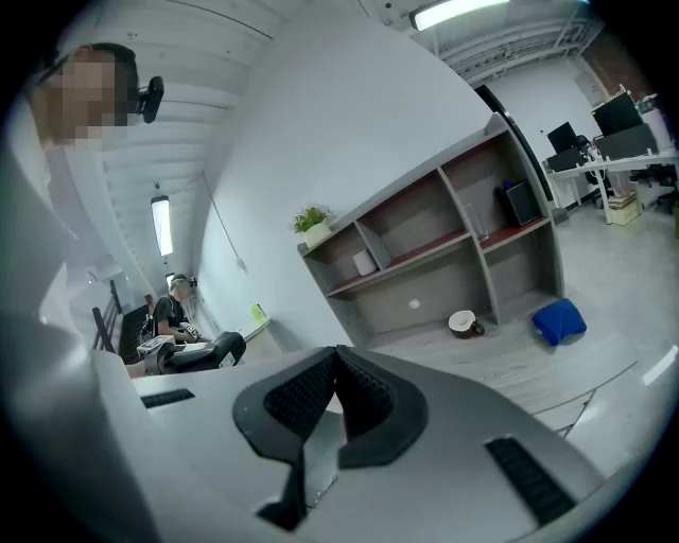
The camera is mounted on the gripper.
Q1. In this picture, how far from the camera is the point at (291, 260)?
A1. 103 centimetres

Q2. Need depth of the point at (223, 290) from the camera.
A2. 210 centimetres

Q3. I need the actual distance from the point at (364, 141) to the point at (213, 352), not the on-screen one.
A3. 80 centimetres

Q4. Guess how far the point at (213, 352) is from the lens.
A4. 20 centimetres

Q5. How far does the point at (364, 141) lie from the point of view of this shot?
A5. 55 centimetres

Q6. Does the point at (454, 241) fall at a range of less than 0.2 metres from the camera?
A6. No

